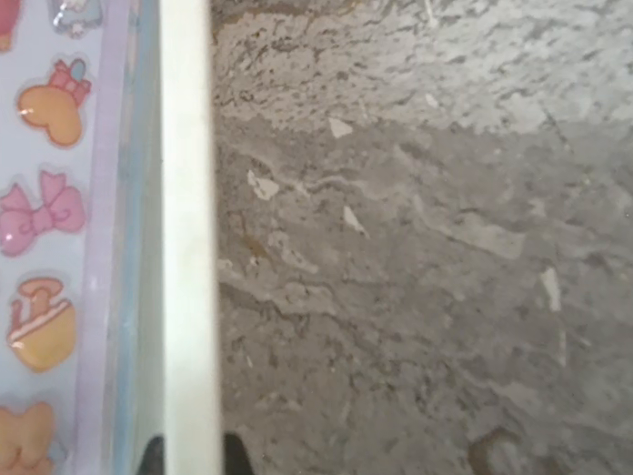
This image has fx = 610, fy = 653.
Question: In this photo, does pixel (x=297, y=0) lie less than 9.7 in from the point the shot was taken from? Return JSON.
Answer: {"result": true}

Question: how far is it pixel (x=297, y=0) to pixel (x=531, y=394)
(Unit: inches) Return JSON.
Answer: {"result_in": 3.2}

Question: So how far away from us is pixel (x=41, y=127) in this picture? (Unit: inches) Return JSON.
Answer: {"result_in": 4.5}

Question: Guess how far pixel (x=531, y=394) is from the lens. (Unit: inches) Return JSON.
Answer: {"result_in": 4.7}

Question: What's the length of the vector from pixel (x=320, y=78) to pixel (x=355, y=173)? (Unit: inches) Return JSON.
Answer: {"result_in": 0.8}

